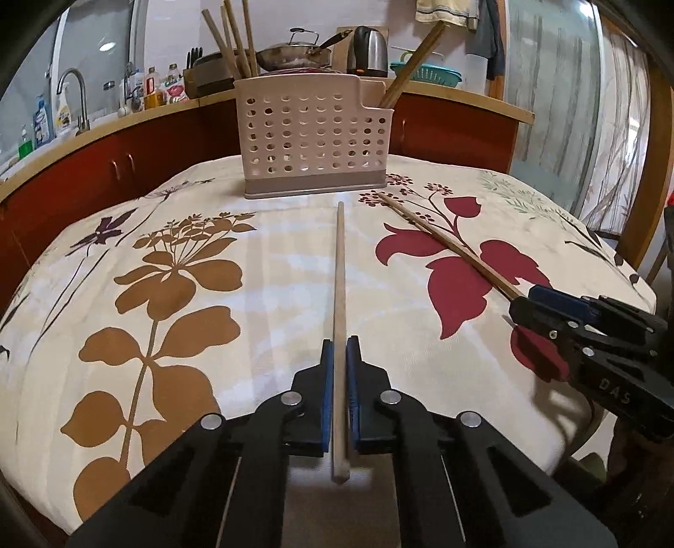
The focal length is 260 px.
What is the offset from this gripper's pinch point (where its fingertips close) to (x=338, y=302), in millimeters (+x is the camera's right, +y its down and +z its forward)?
(0, -24, 26)

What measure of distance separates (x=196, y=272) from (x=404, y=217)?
20.2 centimetres

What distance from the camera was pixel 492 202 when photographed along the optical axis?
12.39 inches

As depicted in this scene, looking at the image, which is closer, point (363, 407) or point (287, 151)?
point (363, 407)

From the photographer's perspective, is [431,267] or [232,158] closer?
[431,267]

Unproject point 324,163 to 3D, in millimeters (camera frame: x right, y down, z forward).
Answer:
(-17, -139, 278)

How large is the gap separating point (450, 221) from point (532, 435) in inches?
8.75

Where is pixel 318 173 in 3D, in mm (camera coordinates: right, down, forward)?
(-24, -129, 284)

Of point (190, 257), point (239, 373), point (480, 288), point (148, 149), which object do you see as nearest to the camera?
point (239, 373)

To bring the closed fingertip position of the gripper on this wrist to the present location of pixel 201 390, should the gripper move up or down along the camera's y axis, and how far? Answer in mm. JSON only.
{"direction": "down", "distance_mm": 20}

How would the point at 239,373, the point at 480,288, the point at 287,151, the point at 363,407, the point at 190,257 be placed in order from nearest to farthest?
the point at 363,407, the point at 239,373, the point at 480,288, the point at 190,257, the point at 287,151

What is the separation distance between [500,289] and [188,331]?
0.221m

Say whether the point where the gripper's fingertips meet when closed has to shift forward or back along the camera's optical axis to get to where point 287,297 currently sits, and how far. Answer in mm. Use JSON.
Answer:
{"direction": "forward", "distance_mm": 31}

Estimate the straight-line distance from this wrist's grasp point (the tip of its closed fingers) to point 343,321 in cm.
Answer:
2.0

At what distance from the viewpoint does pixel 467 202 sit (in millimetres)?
303

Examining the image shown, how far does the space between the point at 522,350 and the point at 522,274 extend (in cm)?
8.9

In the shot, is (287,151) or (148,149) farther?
(148,149)

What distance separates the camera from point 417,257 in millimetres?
198

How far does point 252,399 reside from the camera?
0.358 ft

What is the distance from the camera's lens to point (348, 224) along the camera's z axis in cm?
23.6

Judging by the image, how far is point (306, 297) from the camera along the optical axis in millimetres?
162

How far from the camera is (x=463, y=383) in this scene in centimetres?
11.5

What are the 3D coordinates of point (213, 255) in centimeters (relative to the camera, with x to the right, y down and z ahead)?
(-10.4, -2.3, 19.7)

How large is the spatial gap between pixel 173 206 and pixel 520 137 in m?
1.664

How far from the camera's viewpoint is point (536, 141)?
39.95 inches

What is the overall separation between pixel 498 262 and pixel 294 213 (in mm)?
202

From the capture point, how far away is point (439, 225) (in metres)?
0.245
